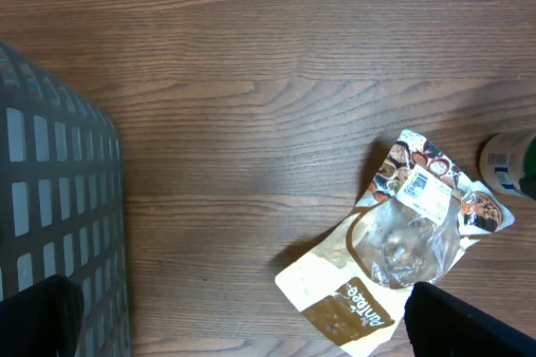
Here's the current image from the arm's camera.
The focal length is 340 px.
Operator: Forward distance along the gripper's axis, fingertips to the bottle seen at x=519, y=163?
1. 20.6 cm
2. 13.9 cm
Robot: 1. 20.6 cm
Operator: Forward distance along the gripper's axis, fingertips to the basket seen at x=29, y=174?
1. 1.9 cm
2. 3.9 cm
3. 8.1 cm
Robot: 3. 8.1 cm
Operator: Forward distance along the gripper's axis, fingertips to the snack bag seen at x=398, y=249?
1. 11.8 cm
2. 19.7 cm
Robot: 2. 19.7 cm
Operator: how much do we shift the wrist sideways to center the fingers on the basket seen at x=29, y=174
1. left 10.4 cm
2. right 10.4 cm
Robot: 1. left 10.4 cm
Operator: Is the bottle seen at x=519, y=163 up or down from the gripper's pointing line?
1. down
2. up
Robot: 1. down
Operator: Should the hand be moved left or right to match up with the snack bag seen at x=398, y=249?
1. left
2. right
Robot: 2. right
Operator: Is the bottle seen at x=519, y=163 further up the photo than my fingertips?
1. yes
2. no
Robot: 1. yes
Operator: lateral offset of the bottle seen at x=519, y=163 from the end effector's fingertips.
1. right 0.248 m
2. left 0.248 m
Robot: 1. right 0.248 m
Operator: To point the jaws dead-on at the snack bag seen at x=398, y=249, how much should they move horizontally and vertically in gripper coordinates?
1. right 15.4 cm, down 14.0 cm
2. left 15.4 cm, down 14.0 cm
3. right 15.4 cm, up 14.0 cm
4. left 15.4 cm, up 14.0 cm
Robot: 1. right 15.4 cm, down 14.0 cm
